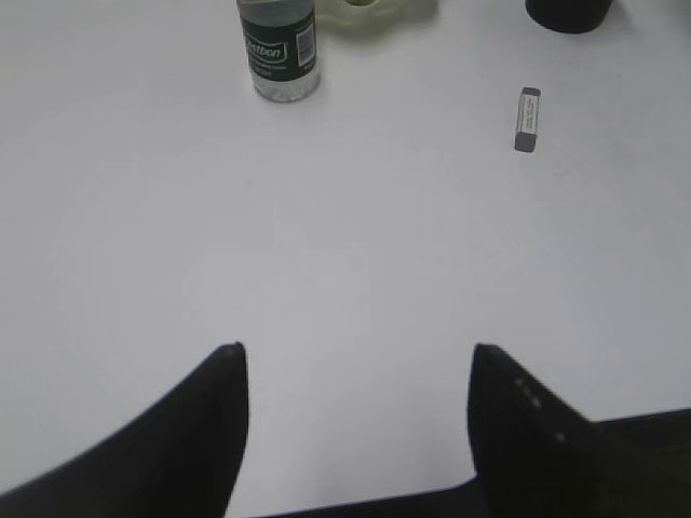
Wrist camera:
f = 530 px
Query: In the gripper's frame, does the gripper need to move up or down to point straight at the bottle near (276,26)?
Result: It's up in the gripper's frame.
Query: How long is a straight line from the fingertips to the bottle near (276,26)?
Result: About 344 mm straight-line.
